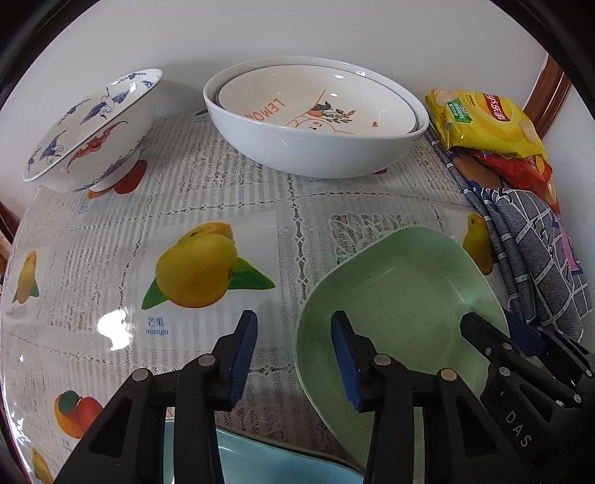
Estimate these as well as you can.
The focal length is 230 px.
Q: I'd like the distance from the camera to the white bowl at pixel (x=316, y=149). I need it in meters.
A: 0.126
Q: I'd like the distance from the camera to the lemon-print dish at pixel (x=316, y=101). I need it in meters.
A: 0.220
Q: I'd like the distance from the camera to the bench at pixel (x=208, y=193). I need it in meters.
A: 0.172
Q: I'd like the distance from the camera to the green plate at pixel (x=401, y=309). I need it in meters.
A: 0.134
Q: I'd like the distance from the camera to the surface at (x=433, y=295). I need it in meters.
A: 0.138
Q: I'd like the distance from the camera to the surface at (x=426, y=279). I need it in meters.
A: 0.141
